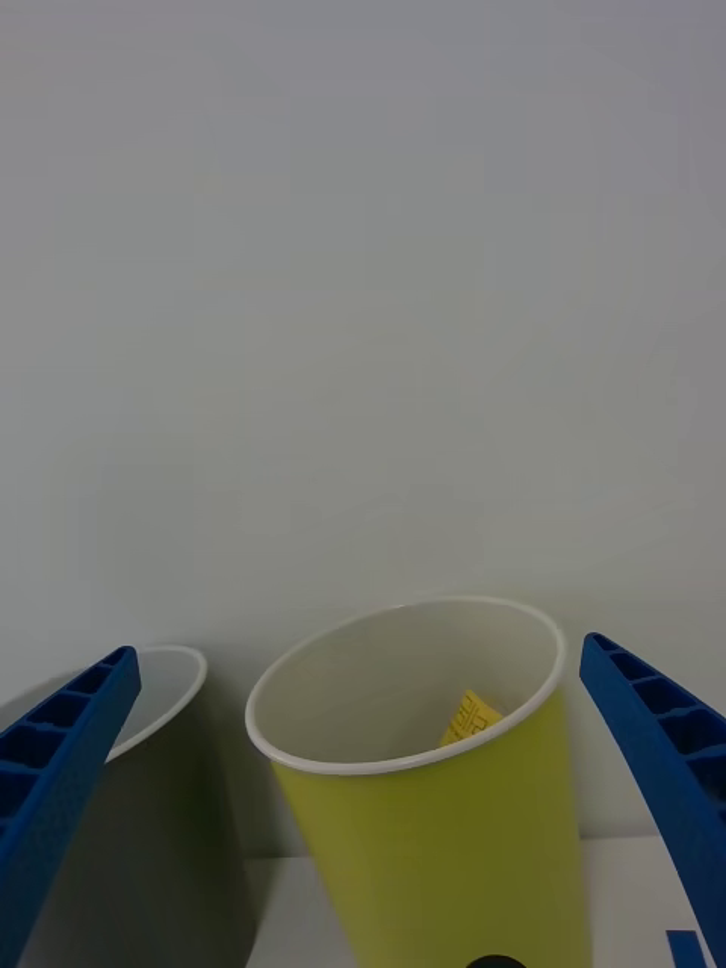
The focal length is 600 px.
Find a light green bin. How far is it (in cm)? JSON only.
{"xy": [440, 847], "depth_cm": 30.3}
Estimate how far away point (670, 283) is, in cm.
38.8
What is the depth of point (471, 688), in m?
0.443
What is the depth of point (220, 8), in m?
0.402
